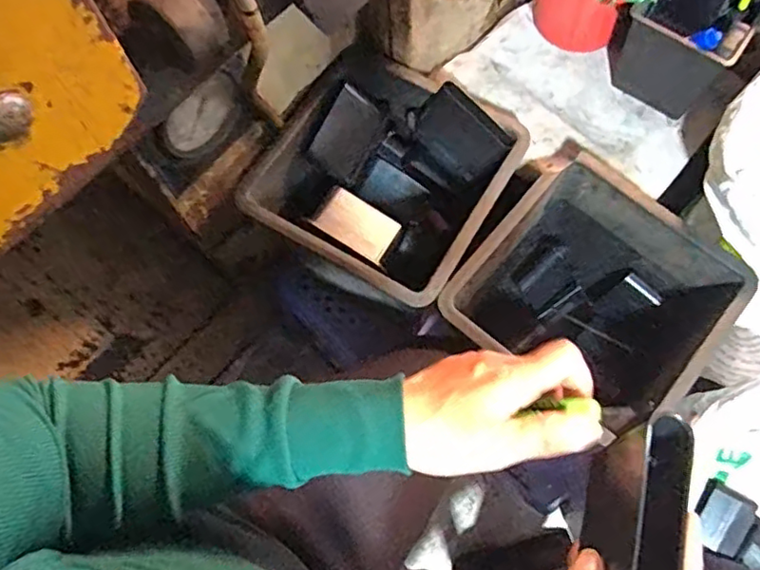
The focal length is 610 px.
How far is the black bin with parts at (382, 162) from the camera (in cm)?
76.2
